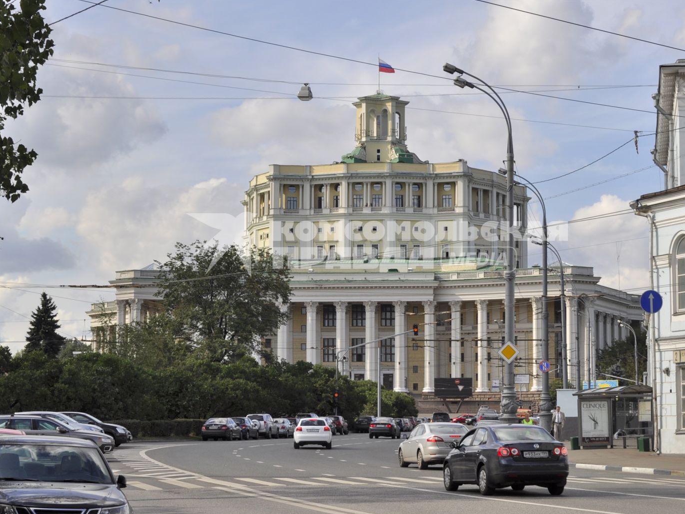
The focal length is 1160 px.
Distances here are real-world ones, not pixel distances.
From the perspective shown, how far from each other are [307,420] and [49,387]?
52.4 feet

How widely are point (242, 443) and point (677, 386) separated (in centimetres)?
2716

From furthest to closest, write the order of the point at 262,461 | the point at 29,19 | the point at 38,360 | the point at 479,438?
the point at 38,360 > the point at 262,461 > the point at 479,438 > the point at 29,19

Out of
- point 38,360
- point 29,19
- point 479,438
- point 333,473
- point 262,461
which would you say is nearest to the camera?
point 29,19

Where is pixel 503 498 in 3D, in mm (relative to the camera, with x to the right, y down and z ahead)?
(2943, 4428, 21155)

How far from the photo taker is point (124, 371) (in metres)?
64.9

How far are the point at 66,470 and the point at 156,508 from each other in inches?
291

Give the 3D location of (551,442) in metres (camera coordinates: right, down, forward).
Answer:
(3.93, 3.48, 21.65)

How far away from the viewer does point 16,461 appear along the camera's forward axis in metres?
12.8

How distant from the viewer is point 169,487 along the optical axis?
2545 centimetres

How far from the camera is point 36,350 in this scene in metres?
62.4

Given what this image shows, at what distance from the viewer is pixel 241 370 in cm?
7981

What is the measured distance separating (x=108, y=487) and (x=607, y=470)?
79.4ft

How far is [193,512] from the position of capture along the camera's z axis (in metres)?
18.9

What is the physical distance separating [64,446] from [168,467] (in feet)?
71.1

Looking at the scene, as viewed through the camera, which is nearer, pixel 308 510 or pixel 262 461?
pixel 308 510

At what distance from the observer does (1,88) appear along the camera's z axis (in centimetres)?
1004

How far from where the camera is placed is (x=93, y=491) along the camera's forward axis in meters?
12.1

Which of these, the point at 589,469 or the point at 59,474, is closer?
the point at 59,474

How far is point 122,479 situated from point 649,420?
37.4m

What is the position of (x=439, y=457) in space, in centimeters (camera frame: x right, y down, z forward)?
(287, 594, 3433)

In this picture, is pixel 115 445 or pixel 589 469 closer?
pixel 589 469

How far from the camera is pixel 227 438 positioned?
219 ft
